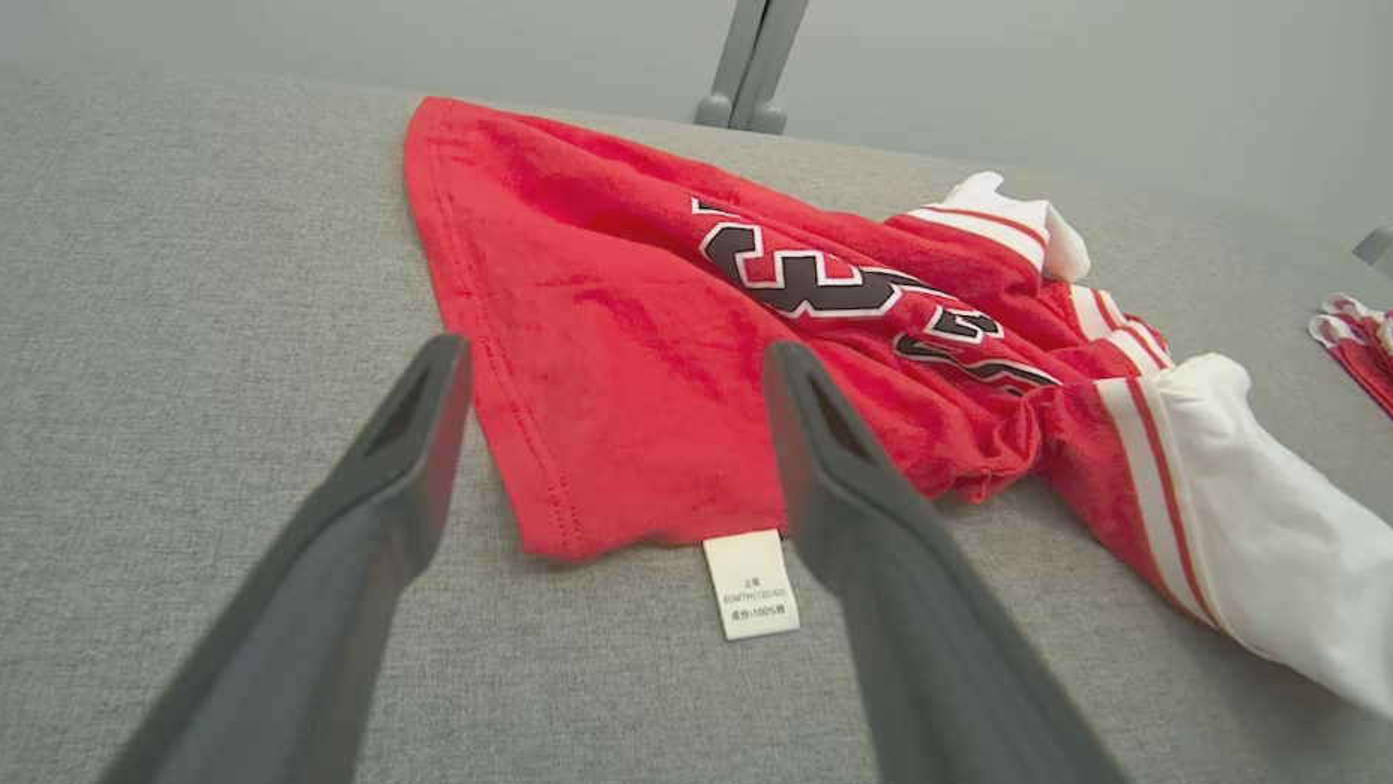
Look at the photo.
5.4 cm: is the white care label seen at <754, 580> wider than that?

No

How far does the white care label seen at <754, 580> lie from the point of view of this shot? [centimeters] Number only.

23.1

